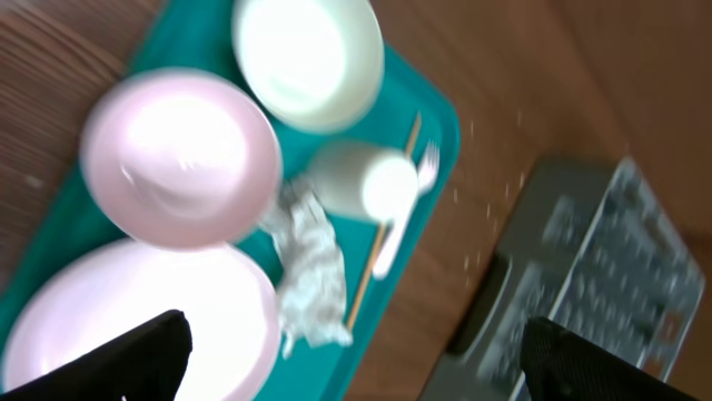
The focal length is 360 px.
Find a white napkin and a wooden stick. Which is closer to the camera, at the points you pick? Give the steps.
White napkin: at (297, 224), depth ≈ 30.5 cm
Wooden stick: at (418, 120), depth ≈ 38.9 cm
Compare the depths: 30.5 < 38.9
Closer: white napkin
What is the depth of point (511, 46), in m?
0.448
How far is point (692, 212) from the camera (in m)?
0.748
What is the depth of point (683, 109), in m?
0.672
